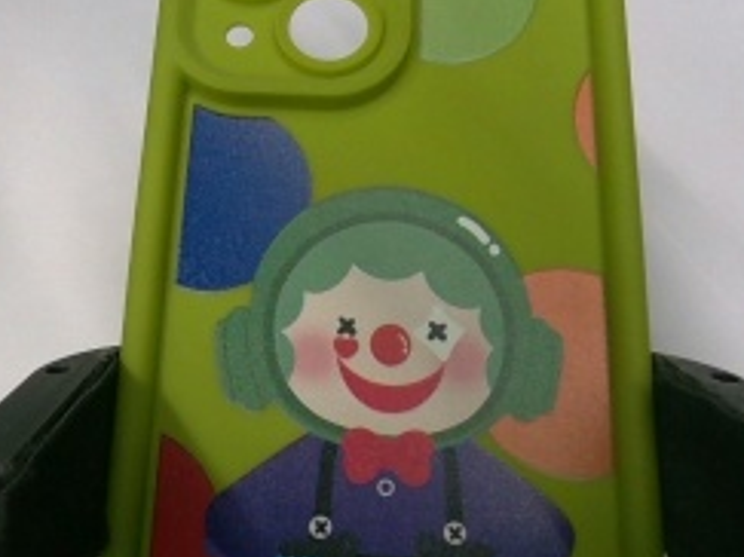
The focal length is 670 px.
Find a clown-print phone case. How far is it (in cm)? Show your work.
Location: (387, 503)
Edges: (127, 336), (644, 336)
Size in the image = 644 - 127 = 517 px
Physical size ≈ 6.5 cm
Depth = focal length · physical size / size in the image = 670 · 6.5 / 517 = 8.4 cm
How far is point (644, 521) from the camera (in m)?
0.079
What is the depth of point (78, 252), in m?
0.165
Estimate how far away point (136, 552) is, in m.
0.080
